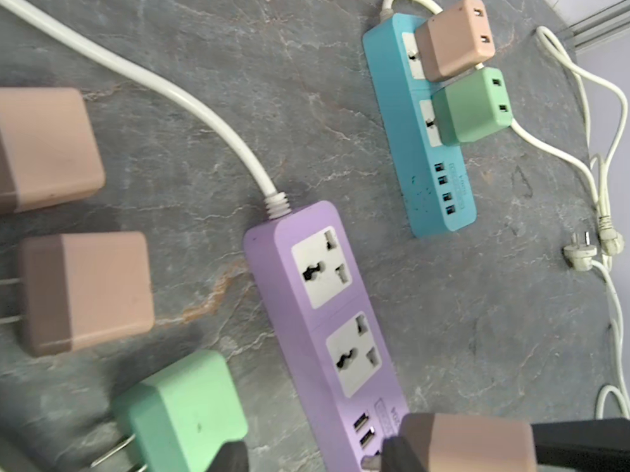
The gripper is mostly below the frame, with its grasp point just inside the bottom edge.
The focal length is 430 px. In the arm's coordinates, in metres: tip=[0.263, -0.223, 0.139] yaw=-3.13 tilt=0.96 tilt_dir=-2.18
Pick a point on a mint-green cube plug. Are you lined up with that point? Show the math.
Mint-green cube plug: pixel (181, 421)
Where the gripper would land if it went straight down: (138, 414)
Gap right in the picture ≈ 0.017 m
Gap up in the picture ≈ -0.004 m
Picture right, in the arm's axes = (cos(yaw), sin(yaw)) = (cos(-3.13), sin(-3.13)) = (-1.000, -0.012)
Picture up, in the arm's axes = (-sin(yaw), cos(yaw)) = (0.012, -1.000)
Move = gap right · picture right + gap up · picture up = 0.017 · (-1.000, -0.012) + (-0.004) · (0.012, -1.000) = (-0.017, 0.004) m
Goal = tip + move = (0.263, -0.223) + (-0.017, 0.004) = (0.246, -0.219) m
Distance to move = √((-0.017)² + 0.004²) = 0.017 m
Lined up (within 0.02 m)? 0.017 < 0.02, so yes
